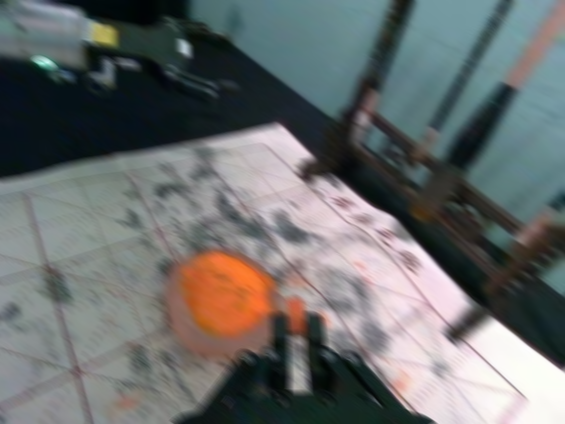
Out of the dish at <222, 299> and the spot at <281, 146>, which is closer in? The dish at <222, 299>.
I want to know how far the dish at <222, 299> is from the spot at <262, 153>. 24.9 cm.
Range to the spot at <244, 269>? 31.4 cm.
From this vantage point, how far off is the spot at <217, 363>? 26.5 cm.
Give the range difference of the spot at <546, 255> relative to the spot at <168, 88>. -8.0 cm.
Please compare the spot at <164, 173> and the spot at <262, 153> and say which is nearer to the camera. The spot at <164, 173>.
